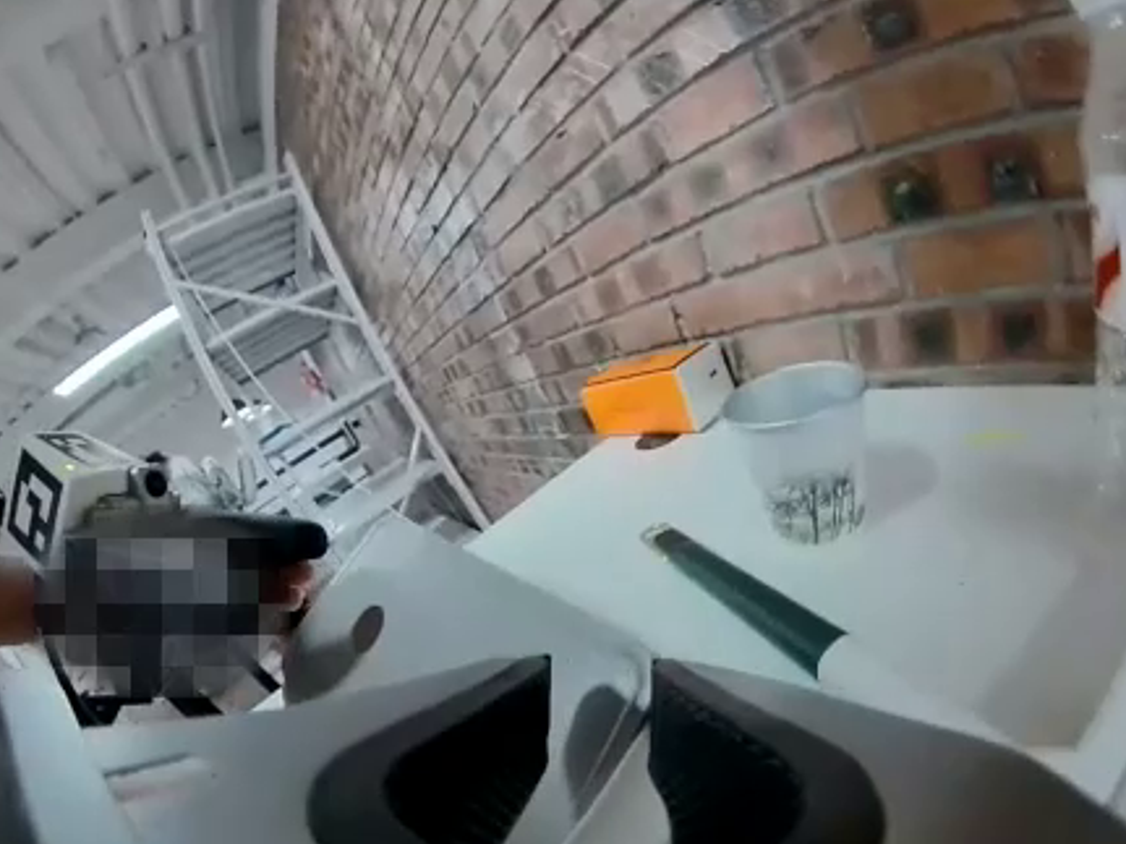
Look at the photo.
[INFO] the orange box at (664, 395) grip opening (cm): 8.1
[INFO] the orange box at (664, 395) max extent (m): 0.180
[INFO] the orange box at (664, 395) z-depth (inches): 15.8
